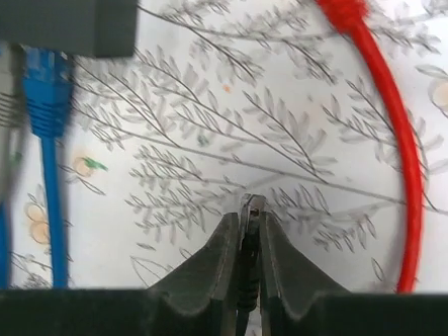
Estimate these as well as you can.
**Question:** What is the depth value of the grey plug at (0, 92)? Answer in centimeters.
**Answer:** Its depth is about 15 cm.

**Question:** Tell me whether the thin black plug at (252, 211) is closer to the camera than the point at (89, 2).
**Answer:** no

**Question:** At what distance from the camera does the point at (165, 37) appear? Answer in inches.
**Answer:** I'd estimate 6 in.

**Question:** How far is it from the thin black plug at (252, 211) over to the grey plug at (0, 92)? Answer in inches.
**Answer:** Straight line: 4 in.

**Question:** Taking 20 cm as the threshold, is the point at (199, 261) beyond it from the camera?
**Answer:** no

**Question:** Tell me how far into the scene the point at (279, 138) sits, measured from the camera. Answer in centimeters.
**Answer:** Close to 14 cm.

